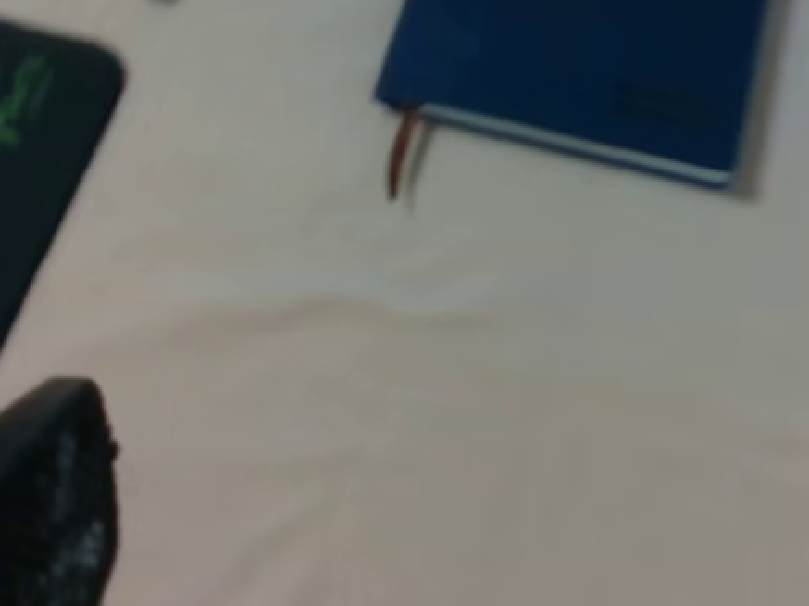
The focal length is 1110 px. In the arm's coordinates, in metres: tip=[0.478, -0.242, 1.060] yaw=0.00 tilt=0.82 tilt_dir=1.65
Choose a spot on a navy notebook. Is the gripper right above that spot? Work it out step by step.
Navy notebook: at (587, 2)
Going straight down, the gripper lands: below the picture
Offset right in the picture ≈ 0.009 m
Offset up in the picture ≈ 0.246 m
Picture right, in the arm's axes = (cos(yaw), sin(yaw)) = (cos(0.00), sin(0.00)) = (1.000, 0.000)
Picture up, in the arm's axes = (-sin(yaw), cos(yaw)) = (0.000, 1.000)
Move = offset right × picture right + offset up × picture up = 0.009 × (1.000, 0.000) + 0.246 × (0.000, 1.000) = (0.009, 0.246) m
Target = tip + move = (0.478, -0.242) + (0.009, 0.246) = (0.487, 0.004) m
Distance to move = √(0.009² + 0.246²) = 0.246 m
Lined up (within 0.02 m)? 0.246 ≥ 0.02, so no
